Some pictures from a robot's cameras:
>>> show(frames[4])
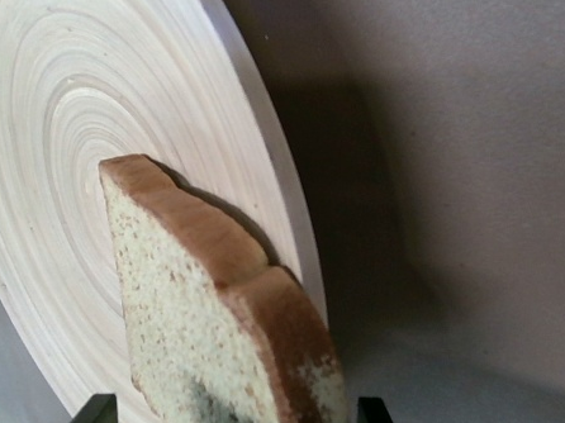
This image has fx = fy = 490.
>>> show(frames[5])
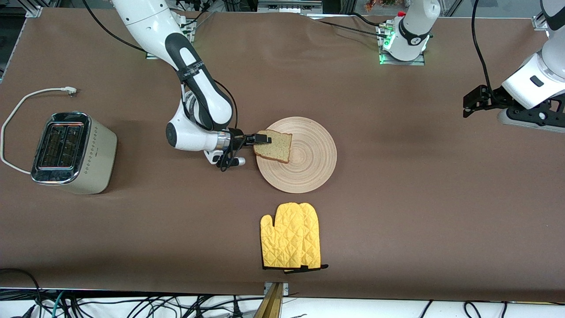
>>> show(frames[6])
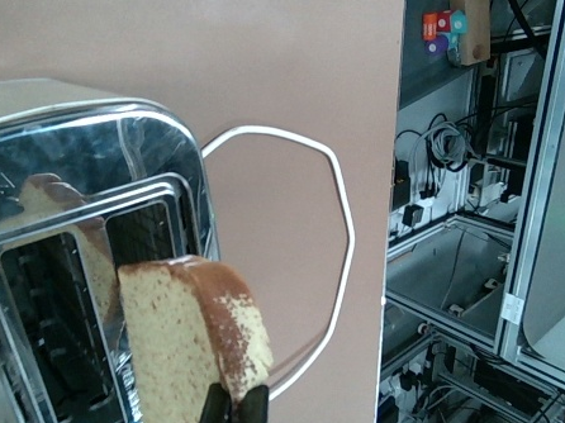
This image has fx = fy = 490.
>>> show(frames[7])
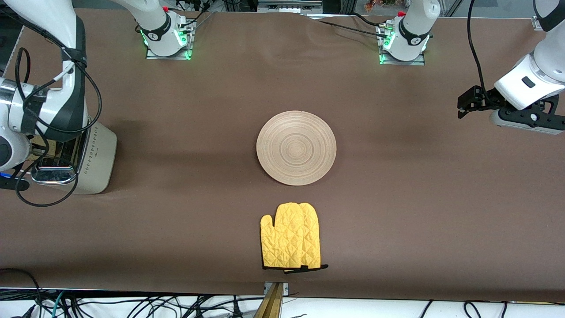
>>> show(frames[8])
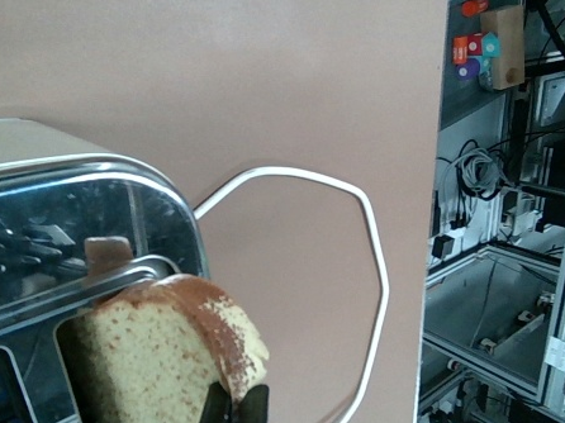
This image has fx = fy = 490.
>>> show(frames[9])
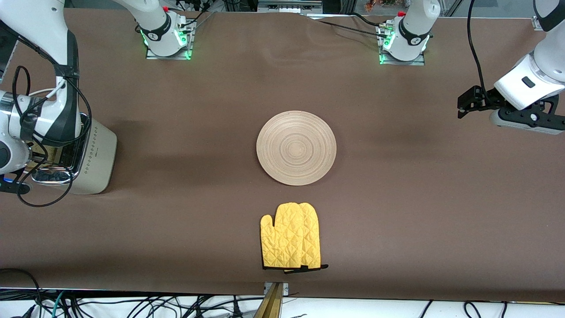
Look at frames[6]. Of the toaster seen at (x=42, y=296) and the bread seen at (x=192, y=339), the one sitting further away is the toaster.
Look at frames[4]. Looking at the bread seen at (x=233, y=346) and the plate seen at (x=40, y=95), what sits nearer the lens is the bread.
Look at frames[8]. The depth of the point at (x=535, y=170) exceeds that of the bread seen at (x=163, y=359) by 191 centimetres.
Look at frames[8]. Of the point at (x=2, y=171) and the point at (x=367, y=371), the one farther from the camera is the point at (x=367, y=371).
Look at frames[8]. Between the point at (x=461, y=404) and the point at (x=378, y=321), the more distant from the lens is the point at (x=461, y=404).
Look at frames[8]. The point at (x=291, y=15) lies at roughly 42 centimetres from the camera.
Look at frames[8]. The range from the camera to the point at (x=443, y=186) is 174 centimetres.
